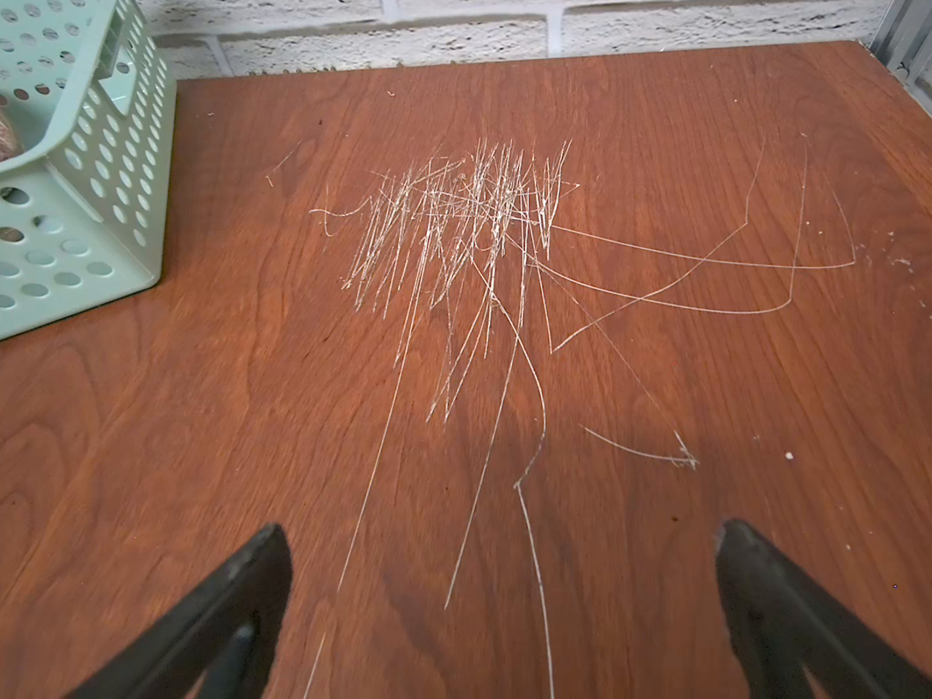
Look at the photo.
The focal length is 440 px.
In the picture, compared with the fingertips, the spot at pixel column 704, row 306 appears higher.
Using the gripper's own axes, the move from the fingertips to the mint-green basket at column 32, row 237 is 219 mm to the left, 23 mm up and 126 mm forward.
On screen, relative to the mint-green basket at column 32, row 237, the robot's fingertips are lower.
